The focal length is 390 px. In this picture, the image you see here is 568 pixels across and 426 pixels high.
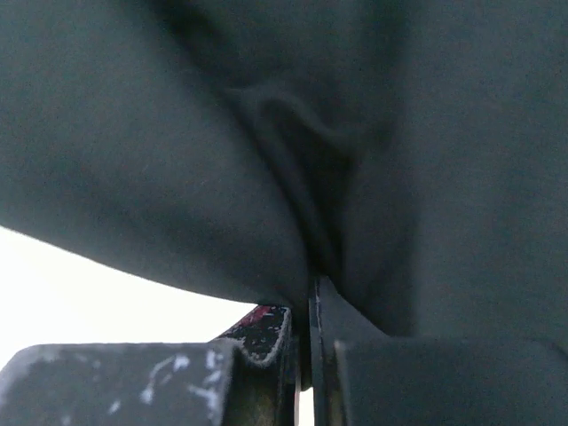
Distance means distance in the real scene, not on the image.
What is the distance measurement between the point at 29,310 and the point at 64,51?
111mm

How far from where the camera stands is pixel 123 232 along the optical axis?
0.478 ft

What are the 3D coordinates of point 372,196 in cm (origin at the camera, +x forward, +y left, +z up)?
(13.5, -3.2, 0.6)

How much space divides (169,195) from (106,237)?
3.3cm

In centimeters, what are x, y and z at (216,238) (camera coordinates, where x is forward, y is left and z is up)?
(13.5, 2.3, -0.9)

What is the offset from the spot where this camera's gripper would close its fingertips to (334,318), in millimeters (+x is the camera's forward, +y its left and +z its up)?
(-60, -2, -3)

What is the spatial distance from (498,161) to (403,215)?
0.037 meters

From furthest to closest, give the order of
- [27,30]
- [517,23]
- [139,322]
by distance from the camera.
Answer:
[139,322] > [27,30] > [517,23]

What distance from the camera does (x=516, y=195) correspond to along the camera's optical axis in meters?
0.125

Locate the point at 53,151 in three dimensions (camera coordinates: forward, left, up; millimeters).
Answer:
(140, 79, 21)

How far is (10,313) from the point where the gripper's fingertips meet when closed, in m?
0.134

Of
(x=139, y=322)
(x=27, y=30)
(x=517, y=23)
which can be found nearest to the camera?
(x=517, y=23)

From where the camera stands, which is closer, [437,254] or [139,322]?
[437,254]

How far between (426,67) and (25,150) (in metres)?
0.139

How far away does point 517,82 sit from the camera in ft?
0.383

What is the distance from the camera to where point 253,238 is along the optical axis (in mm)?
132

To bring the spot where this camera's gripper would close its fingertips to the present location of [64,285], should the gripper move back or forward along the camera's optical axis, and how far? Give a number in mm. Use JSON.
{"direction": "forward", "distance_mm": 20}

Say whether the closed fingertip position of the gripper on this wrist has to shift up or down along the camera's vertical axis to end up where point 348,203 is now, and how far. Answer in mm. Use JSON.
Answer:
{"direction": "up", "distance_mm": 25}

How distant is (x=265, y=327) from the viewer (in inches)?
3.31

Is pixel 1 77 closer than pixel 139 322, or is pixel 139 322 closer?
pixel 1 77

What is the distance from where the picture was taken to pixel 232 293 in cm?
13.9

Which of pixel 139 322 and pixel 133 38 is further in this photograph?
pixel 139 322

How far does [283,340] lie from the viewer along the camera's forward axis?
7.8cm

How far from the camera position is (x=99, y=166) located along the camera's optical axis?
138 millimetres

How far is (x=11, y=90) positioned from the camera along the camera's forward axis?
13.7 centimetres

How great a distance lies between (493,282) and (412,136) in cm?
6.1

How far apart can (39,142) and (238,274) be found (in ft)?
0.270
